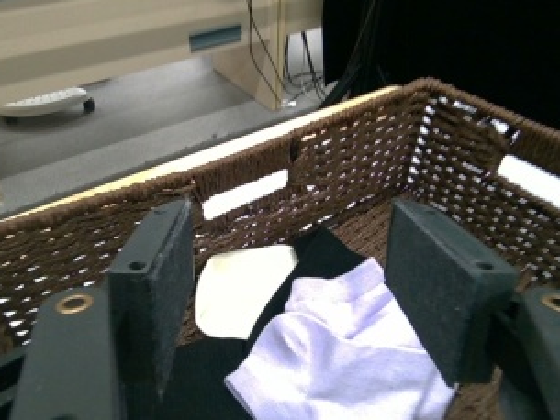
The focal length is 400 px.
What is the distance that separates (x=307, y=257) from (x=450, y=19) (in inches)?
51.77

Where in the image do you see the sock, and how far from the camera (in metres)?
[336, 353], 0.240 metres

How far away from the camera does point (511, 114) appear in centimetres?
31.2

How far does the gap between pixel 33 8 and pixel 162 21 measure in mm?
394

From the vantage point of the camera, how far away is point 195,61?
7.269 ft

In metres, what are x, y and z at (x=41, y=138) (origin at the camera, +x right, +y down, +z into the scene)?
(-1.025, -0.307, 1.623)

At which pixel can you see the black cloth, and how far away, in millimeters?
(199, 380), 256 millimeters

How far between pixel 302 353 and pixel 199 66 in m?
2.153

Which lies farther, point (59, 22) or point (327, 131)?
point (59, 22)

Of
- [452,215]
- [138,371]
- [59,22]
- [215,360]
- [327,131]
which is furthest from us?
[59,22]

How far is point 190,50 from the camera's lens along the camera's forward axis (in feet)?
4.755

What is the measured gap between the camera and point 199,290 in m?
0.292

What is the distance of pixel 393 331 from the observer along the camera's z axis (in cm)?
26.5

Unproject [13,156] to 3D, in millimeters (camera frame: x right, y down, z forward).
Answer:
(-1080, -216, 1523)

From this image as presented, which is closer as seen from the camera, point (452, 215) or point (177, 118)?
point (452, 215)

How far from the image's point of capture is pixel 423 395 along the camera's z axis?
0.253 m

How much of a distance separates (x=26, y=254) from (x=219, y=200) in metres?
0.132

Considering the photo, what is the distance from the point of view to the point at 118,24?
1259 millimetres

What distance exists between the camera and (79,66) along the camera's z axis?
1267mm
